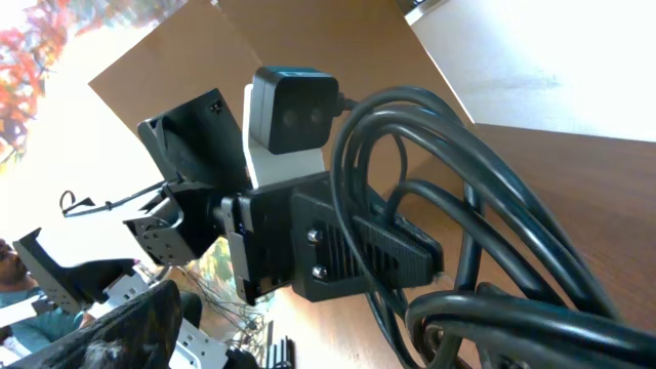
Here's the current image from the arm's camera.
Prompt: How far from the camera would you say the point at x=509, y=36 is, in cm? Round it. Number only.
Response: 65

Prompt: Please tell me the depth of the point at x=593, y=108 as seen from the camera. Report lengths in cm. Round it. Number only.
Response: 59

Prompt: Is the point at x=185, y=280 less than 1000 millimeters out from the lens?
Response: No.

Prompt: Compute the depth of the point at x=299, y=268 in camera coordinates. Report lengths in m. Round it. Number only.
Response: 0.19

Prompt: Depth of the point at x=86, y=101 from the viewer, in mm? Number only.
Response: 2461

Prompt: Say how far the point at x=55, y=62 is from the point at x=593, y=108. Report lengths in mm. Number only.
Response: 3115

